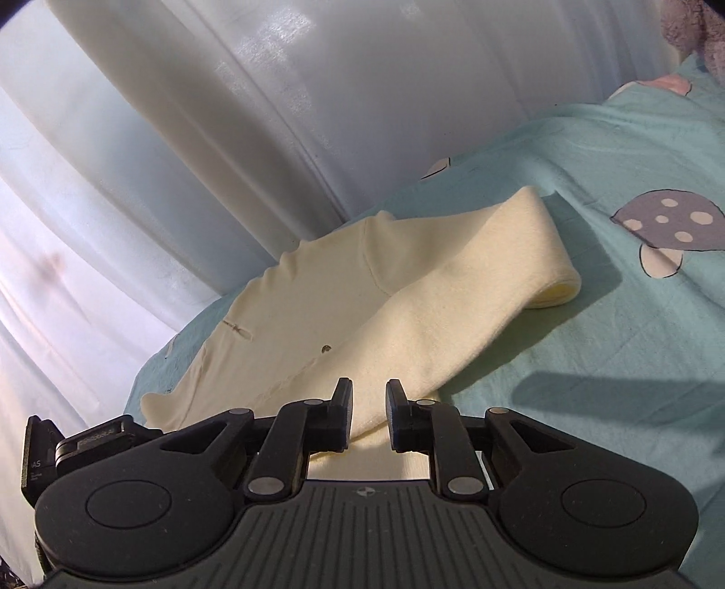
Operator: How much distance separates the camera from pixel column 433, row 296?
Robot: Close to 9.7 in.
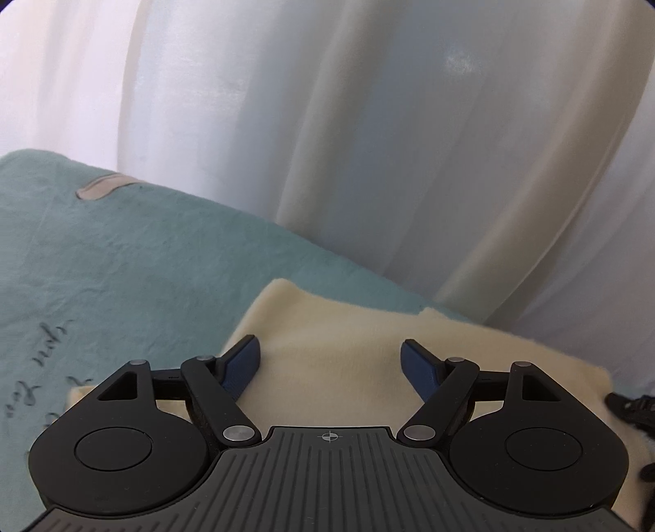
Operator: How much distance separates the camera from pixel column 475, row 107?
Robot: Close to 7.7 in.
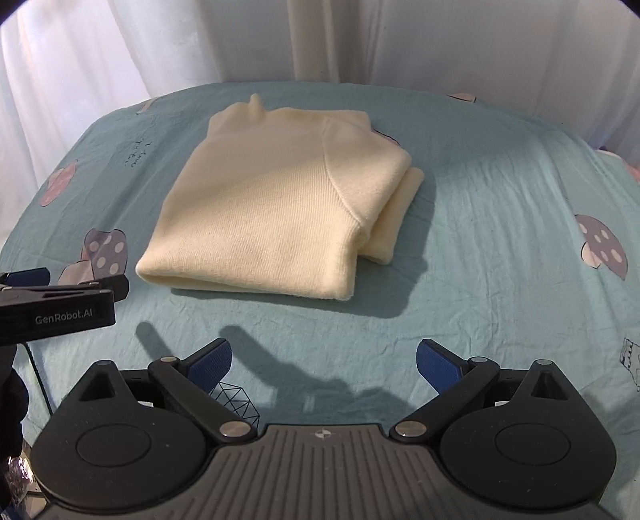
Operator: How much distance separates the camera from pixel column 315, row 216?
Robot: Close to 9.1 in.
